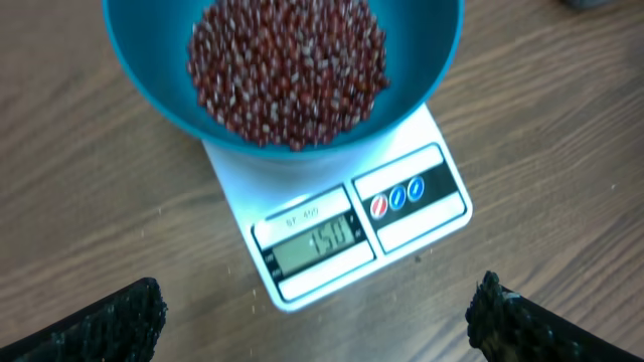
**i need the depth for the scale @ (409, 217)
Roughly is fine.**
22 centimeters.

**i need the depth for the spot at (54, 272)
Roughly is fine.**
22 centimeters.

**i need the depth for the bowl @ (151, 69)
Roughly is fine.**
16 centimeters.

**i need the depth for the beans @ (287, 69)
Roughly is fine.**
19 centimeters.

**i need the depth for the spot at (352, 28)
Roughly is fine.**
20 centimeters.

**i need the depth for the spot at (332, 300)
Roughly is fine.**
23 centimeters.

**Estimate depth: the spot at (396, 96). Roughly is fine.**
19 centimeters.

